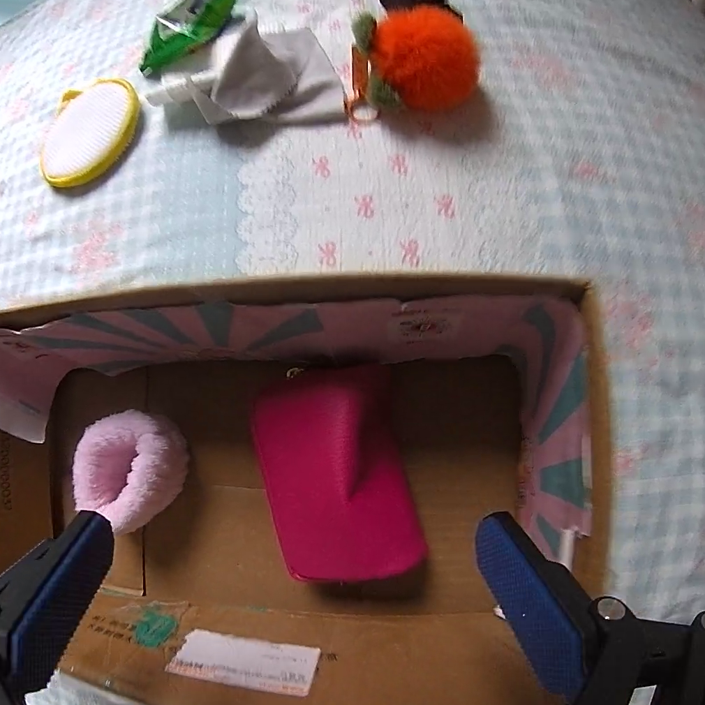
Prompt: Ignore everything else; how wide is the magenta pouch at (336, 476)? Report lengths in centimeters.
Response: 6.4 cm

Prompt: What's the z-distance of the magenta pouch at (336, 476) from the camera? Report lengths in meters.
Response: 0.176 m

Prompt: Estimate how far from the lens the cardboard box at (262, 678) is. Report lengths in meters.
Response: 0.152 m

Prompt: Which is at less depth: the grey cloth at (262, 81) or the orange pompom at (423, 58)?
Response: The orange pompom

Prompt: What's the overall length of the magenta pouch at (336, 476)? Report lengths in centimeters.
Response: 9.7 cm

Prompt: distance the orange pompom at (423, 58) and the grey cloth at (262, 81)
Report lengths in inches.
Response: 4.3 in

